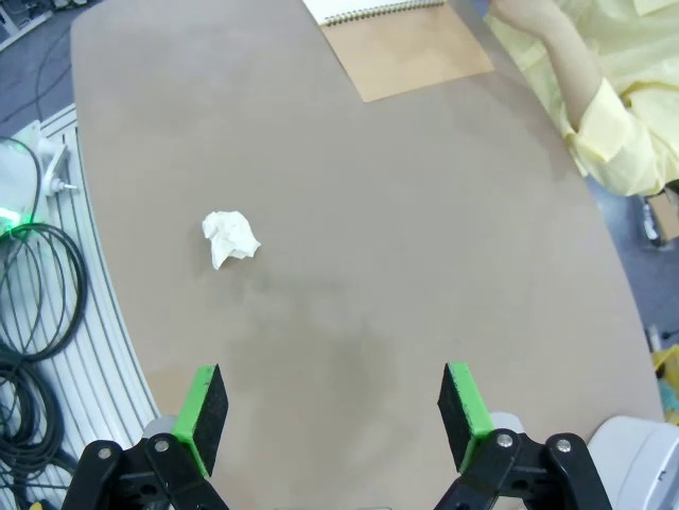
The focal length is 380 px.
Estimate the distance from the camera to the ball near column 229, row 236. 0.356 meters
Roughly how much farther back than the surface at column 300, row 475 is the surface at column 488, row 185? 0.071 meters
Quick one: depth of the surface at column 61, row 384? 0.472 meters
